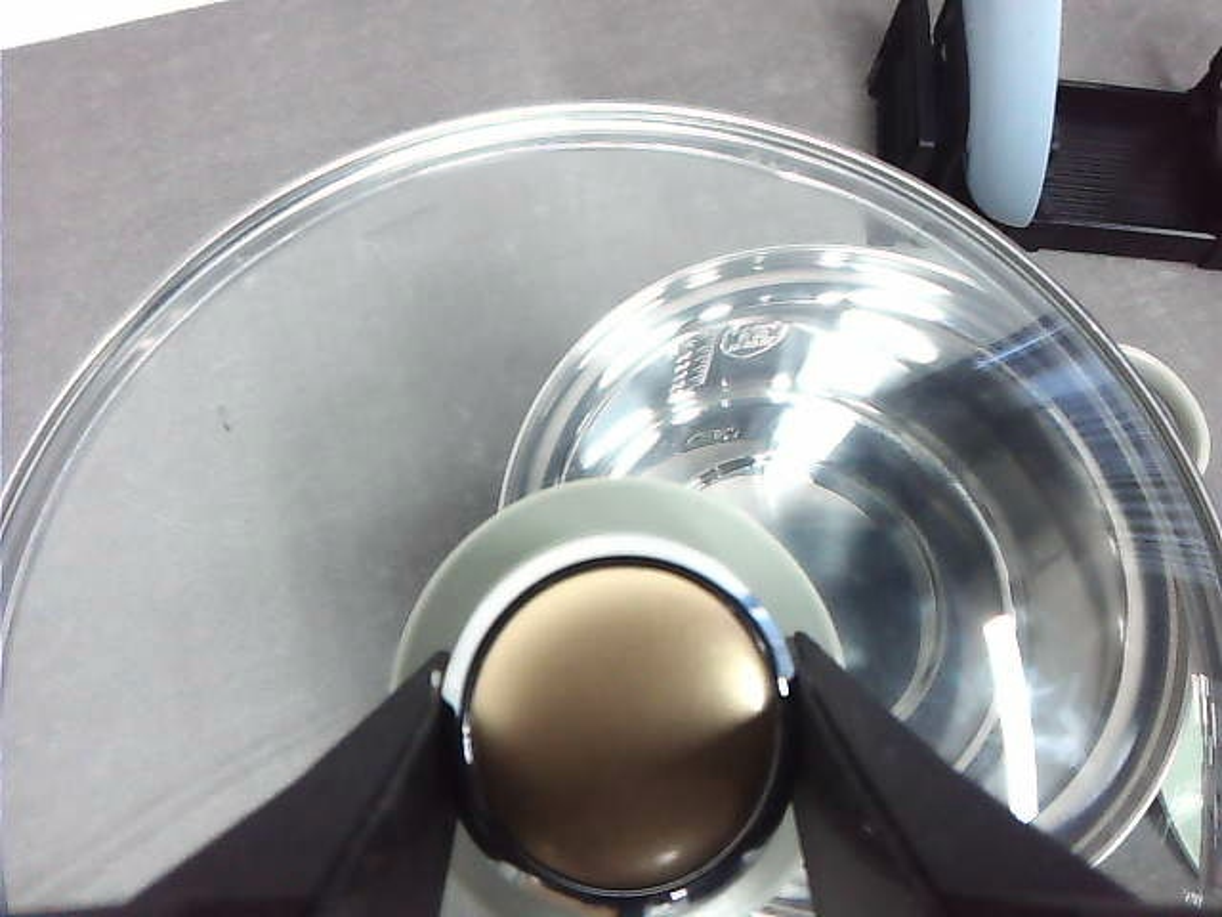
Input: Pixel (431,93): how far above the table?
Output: Its height is 0.0 in.
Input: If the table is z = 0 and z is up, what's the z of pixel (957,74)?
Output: It's 3.5 in up.
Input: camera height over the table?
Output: The camera is at 16.6 in.
